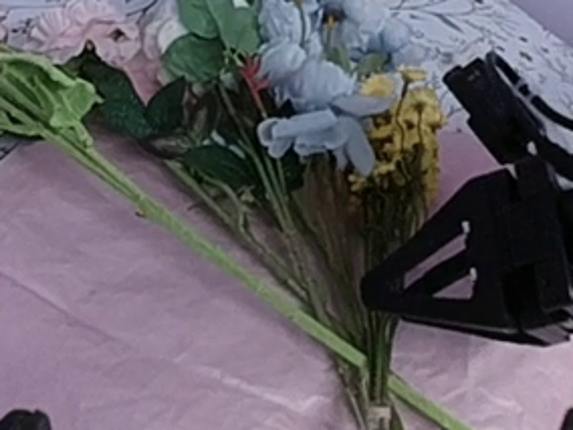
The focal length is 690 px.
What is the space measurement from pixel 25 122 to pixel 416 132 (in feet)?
0.724

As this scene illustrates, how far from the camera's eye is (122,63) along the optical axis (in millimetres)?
406

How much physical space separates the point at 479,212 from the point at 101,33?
24.6 centimetres

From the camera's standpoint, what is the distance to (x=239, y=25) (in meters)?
0.423

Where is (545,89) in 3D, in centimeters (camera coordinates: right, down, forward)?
(25.1, -11.6, 62.6)

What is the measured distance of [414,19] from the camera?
636mm

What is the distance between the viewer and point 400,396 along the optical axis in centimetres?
32.9

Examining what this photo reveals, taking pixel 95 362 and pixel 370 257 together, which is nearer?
pixel 95 362

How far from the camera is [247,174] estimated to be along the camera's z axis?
378 mm

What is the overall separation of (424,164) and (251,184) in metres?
0.102

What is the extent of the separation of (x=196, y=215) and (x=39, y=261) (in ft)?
0.302

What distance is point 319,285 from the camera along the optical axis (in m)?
0.359

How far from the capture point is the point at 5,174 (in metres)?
0.343

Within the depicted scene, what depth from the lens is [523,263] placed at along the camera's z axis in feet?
0.870

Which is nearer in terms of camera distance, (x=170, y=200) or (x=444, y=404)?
(x=444, y=404)

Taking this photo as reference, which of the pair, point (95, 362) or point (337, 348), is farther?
point (337, 348)

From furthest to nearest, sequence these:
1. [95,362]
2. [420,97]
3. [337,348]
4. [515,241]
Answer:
[420,97] > [337,348] > [95,362] > [515,241]

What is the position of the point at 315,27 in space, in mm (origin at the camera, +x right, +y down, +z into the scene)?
(20, -126, 450)

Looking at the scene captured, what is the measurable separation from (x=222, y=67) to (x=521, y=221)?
0.713 ft

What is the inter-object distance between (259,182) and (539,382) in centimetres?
19.5

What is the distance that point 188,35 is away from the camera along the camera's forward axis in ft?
1.360

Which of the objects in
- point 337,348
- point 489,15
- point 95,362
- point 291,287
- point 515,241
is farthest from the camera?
point 489,15

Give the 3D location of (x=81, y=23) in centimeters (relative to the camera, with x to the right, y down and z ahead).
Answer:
(-12.1, -10.9, 37.9)
